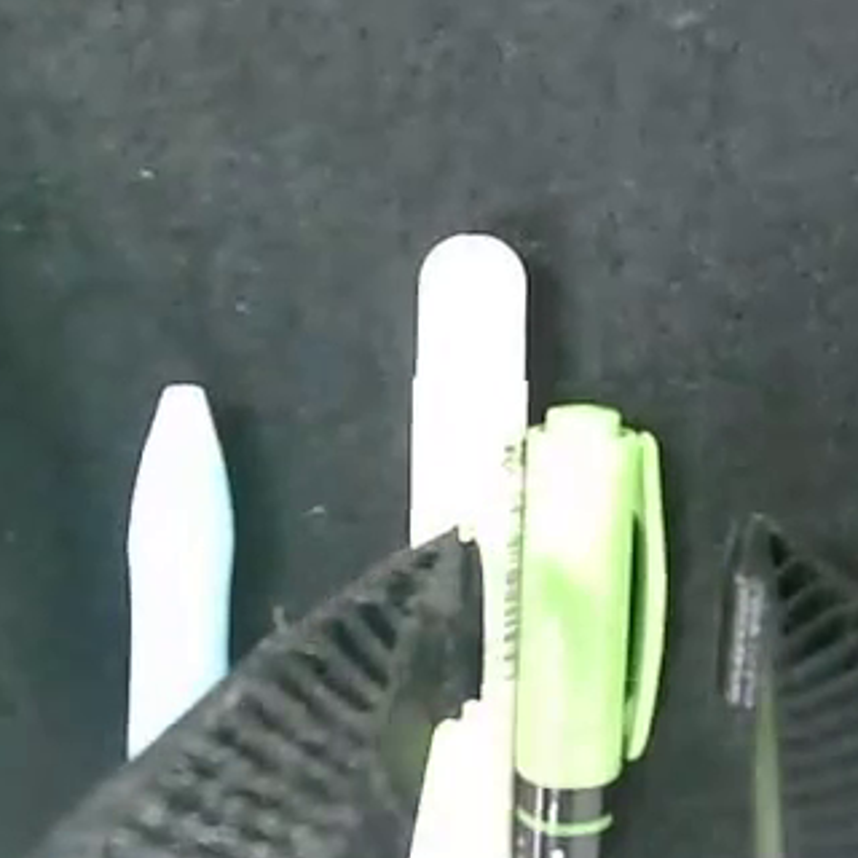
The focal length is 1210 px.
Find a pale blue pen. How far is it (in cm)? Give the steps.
Location: (175, 561)
Edges: (130, 571), (231, 571)
Apparent span = 231 - 130 = 101 px
Actual span ≈ 1.1 cm
Depth = focal length · actual span / apparent span = 1210 · 1.1 / 101 = 13.2 cm
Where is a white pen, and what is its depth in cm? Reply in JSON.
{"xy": [467, 357], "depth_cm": 13.3}
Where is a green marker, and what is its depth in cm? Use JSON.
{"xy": [580, 588], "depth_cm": 13.3}
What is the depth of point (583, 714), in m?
0.135
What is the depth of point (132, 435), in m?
0.144
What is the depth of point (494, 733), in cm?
13.7
